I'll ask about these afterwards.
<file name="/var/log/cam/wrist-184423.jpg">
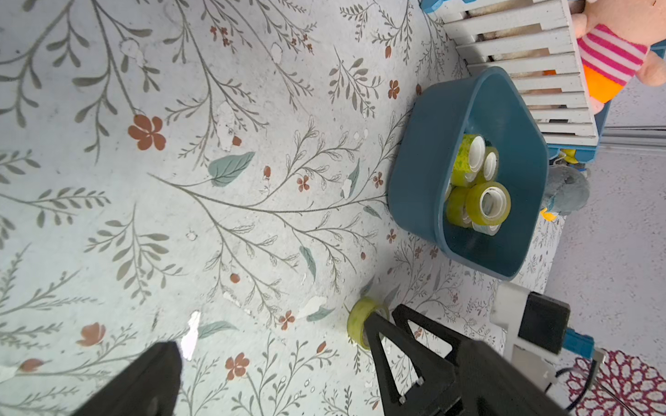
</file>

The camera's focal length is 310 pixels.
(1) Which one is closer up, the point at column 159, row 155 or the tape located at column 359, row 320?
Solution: Comparing the point at column 159, row 155 with the tape located at column 359, row 320, the nearer to the camera is the point at column 159, row 155.
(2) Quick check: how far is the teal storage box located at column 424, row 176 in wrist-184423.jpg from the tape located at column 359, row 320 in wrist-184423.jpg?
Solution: Straight-line distance, the teal storage box located at column 424, row 176 in wrist-184423.jpg to the tape located at column 359, row 320 in wrist-184423.jpg: 14.2 cm.
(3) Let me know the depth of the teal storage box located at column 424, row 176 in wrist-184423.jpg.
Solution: Along the camera's viewing axis, the teal storage box located at column 424, row 176 in wrist-184423.jpg is 26.5 cm out.
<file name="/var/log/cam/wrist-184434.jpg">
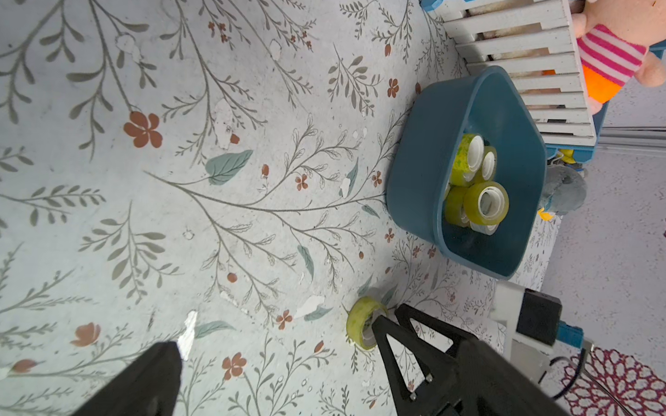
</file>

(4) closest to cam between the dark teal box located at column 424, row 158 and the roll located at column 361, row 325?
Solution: Measured from the camera, the closer of the dark teal box located at column 424, row 158 and the roll located at column 361, row 325 is the dark teal box.
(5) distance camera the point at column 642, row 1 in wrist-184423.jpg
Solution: The point at column 642, row 1 in wrist-184423.jpg is at a depth of 29.9 cm.
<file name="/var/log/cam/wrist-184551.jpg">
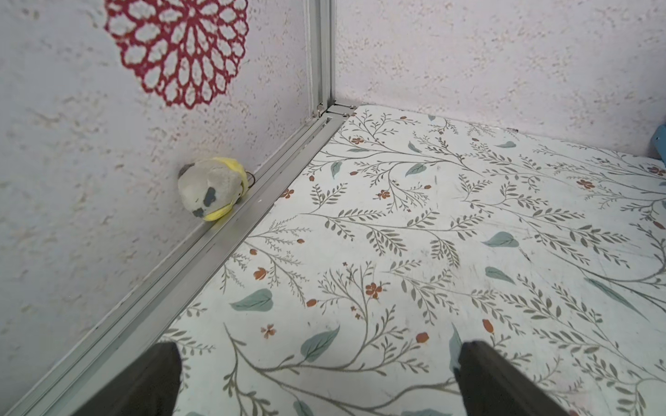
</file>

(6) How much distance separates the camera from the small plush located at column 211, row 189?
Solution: In this image, the depth of the small plush located at column 211, row 189 is roughly 31.6 cm.
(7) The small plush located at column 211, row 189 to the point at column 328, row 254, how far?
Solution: The actual distance between the small plush located at column 211, row 189 and the point at column 328, row 254 is close to 13.8 cm.
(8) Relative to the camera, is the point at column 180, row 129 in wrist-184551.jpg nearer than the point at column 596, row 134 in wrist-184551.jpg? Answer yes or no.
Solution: yes
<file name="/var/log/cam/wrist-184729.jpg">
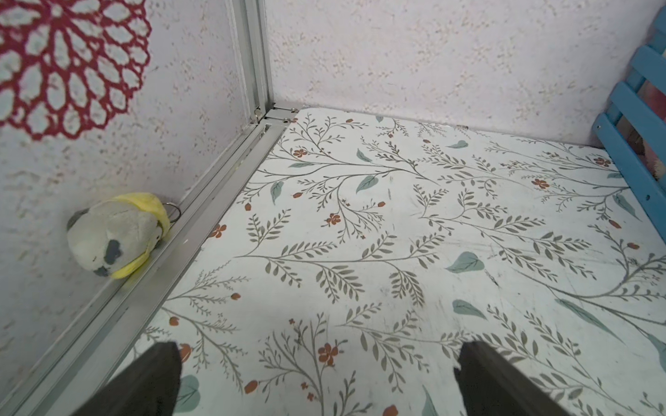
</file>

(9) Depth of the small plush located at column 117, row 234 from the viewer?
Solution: Relative to the camera, the small plush located at column 117, row 234 sits at a depth of 25.6 cm.
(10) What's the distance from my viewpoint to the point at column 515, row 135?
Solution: From the viewpoint of this photo, the point at column 515, row 135 is 38.5 cm away.
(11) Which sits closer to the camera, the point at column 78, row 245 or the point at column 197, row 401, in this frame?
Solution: Between the point at column 78, row 245 and the point at column 197, row 401, the one more in the foreground is the point at column 197, row 401.
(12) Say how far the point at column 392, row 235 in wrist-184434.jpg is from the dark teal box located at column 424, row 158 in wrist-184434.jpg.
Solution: The distance separating the point at column 392, row 235 in wrist-184434.jpg and the dark teal box located at column 424, row 158 in wrist-184434.jpg is roughly 9.5 cm.
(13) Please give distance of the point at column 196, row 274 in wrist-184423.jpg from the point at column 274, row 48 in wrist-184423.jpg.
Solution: The actual distance between the point at column 196, row 274 in wrist-184423.jpg and the point at column 274, row 48 in wrist-184423.jpg is close to 14.6 cm.
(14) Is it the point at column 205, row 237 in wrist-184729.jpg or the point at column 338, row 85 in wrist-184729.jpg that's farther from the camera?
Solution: Ranking the point at column 205, row 237 in wrist-184729.jpg and the point at column 338, row 85 in wrist-184729.jpg by depth, the farther comes out as the point at column 338, row 85 in wrist-184729.jpg.
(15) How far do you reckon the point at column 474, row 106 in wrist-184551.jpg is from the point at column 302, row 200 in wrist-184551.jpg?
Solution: Between the point at column 474, row 106 in wrist-184551.jpg and the point at column 302, row 200 in wrist-184551.jpg, the distance is 31.0 cm.
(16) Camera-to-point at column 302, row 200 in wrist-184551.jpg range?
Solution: The point at column 302, row 200 in wrist-184551.jpg is at a depth of 33.0 cm.
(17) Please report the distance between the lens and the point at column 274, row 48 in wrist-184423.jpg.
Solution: Along the camera's viewing axis, the point at column 274, row 48 in wrist-184423.jpg is 19.7 cm out.
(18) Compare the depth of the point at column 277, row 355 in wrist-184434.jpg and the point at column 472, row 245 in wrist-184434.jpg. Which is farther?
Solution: When the point at column 277, row 355 in wrist-184434.jpg and the point at column 472, row 245 in wrist-184434.jpg are compared by camera distance, the farther is the point at column 472, row 245 in wrist-184434.jpg.
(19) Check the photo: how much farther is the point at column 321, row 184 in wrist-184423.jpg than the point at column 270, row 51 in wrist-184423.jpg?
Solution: The depth gap between the point at column 270, row 51 in wrist-184423.jpg and the farther point at column 321, row 184 in wrist-184423.jpg is 5.5 cm.
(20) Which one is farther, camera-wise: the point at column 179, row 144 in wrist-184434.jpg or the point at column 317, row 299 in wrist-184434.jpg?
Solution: For the point at column 179, row 144 in wrist-184434.jpg versus the point at column 317, row 299 in wrist-184434.jpg, the deeper object is the point at column 317, row 299 in wrist-184434.jpg.
